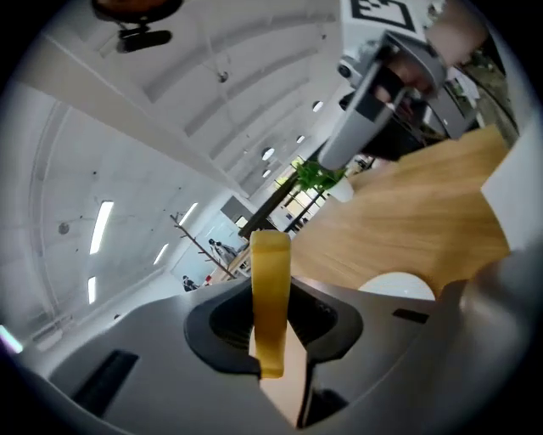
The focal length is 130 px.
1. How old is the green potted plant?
The photo can't tell me the plant's age.
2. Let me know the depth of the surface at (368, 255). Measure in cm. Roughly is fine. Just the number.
25
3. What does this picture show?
A gripper holds a yellow, block-like object near a wooden table with a round white item and a potted plant, in a large room with a white ceiling, while another gripper-like device is held at the upper right.
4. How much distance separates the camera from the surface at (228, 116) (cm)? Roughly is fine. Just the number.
322
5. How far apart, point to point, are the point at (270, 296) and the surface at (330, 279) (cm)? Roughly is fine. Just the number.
29
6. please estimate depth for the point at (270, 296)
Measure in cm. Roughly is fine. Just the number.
8
